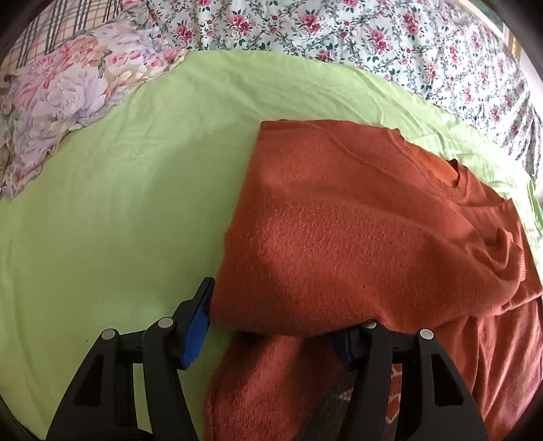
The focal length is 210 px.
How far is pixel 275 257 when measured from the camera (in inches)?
3.74

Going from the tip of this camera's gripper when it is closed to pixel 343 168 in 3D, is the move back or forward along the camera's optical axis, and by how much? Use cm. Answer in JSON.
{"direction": "forward", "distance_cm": 3.8}

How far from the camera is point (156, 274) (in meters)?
0.121

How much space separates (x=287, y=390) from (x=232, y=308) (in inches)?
2.30

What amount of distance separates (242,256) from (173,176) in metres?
0.119

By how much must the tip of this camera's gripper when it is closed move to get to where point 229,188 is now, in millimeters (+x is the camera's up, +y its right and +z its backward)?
(66, -31, -36)

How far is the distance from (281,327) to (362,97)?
0.368 metres

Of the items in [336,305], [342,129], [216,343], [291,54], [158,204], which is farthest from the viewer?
[291,54]

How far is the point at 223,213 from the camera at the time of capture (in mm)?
153

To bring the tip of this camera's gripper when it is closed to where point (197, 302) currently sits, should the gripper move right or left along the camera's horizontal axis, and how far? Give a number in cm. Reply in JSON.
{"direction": "left", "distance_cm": 3.2}

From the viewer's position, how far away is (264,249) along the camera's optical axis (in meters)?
0.097

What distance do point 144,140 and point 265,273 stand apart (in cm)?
21.6

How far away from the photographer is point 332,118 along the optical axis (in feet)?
0.803

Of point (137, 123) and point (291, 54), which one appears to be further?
point (291, 54)

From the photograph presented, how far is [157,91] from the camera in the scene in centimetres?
26.3

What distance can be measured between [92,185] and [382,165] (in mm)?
303

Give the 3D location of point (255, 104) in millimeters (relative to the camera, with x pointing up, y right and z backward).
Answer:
(164, -16, -244)

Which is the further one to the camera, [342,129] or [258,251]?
[342,129]

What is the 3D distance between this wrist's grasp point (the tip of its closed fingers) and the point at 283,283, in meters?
0.044

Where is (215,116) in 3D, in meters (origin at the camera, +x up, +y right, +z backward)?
(0.137, -0.064, -0.227)

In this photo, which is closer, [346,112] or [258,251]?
[258,251]

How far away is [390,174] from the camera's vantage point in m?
0.175

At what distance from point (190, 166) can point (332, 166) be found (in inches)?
5.00

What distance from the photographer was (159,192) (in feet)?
0.524

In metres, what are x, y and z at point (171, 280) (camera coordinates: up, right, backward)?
(-0.034, -0.061, -0.120)

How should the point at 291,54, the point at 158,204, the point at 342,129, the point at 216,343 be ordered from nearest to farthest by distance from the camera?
1. the point at 216,343
2. the point at 158,204
3. the point at 342,129
4. the point at 291,54

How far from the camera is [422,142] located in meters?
0.258
